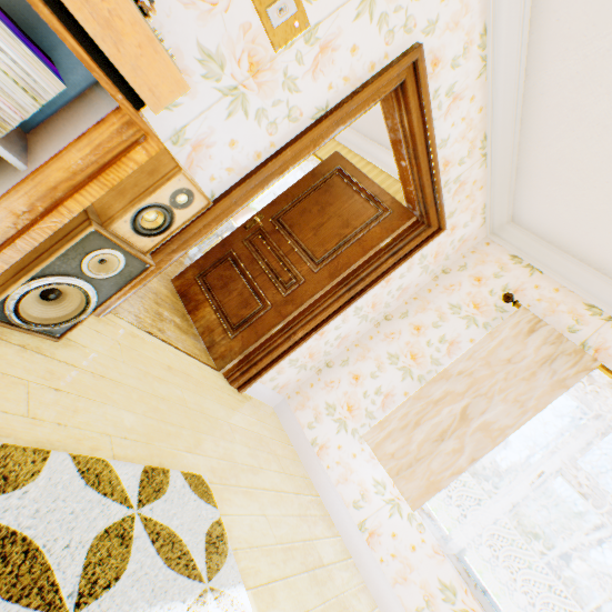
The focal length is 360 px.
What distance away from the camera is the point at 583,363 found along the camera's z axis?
9.15 ft

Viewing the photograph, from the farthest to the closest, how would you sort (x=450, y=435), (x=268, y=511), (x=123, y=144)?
(x=450, y=435), (x=268, y=511), (x=123, y=144)

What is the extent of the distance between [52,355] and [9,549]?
2.76 ft

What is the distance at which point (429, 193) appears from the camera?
9.37 ft

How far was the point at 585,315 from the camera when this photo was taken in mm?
3041

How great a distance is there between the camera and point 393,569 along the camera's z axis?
279 cm

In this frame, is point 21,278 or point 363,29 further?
point 363,29

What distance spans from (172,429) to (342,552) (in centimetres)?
182

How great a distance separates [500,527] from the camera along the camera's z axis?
57.7m

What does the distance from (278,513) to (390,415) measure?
1317mm

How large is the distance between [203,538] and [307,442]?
2020 millimetres

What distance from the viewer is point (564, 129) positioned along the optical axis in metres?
2.42

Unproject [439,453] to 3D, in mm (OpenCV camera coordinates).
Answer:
(1099, 1205, 2916)

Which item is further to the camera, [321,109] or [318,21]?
[321,109]

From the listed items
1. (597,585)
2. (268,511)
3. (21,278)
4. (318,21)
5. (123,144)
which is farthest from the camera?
(597,585)

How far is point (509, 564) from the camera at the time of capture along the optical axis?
55124mm

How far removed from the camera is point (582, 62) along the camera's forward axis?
203 centimetres

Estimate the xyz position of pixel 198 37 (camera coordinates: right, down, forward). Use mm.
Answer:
(-458, -1153, 1501)

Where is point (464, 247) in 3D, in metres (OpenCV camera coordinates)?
(1.71, -0.64, 3.73)

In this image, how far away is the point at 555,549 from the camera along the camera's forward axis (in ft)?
174

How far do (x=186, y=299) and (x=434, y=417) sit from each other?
2609mm

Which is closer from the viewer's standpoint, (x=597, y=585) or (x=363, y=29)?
(x=363, y=29)

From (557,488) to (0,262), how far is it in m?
74.1
